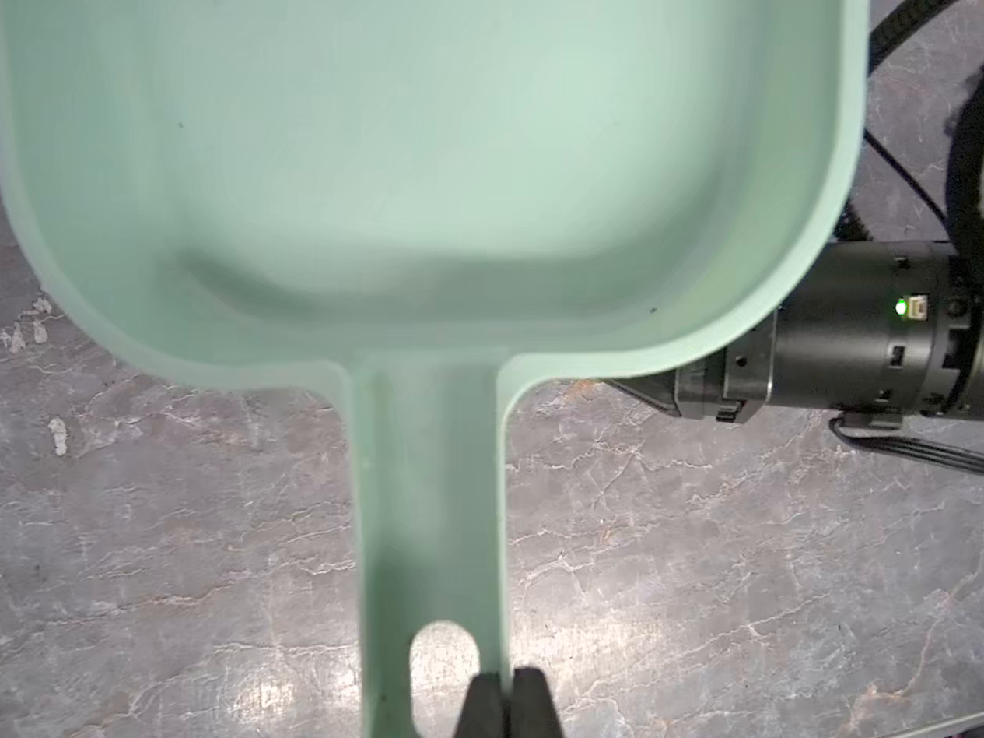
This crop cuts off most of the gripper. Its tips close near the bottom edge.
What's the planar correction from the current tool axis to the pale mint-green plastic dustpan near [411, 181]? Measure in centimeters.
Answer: Go 1.6 centimeters to the left and 7.7 centimeters up.
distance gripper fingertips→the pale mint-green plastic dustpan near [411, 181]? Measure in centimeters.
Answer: Distance is 9.9 centimeters.
